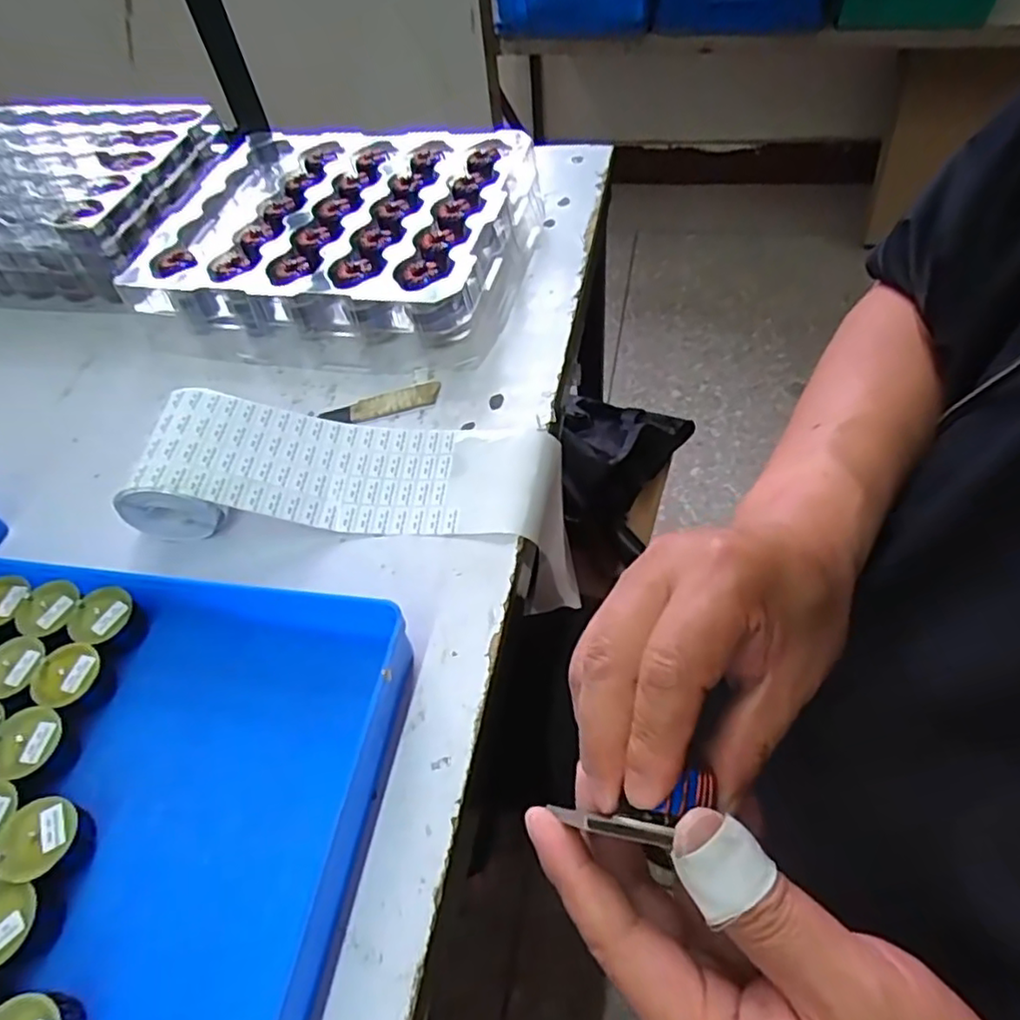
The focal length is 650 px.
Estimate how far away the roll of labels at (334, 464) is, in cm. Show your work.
Edge pixels: (129, 524), (503, 524)
Physical size ≈ 24.6 cm
Size in pixels = 503 − 129 = 374 px
Depth = focal length × physical size ÷ size in pixels = 650 × 24.6 ÷ 374 = 42.8 cm
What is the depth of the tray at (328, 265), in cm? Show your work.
Edge pixels: (115, 278), (525, 273)
Physical size ≈ 36.2 cm
Size in pixels = √((525 − 115)² + (278 − 273)²) = 410 px
Depth = focal length × physical size ÷ size in pixels = 650 × 36.2 ÷ 410 = 57.4 cm
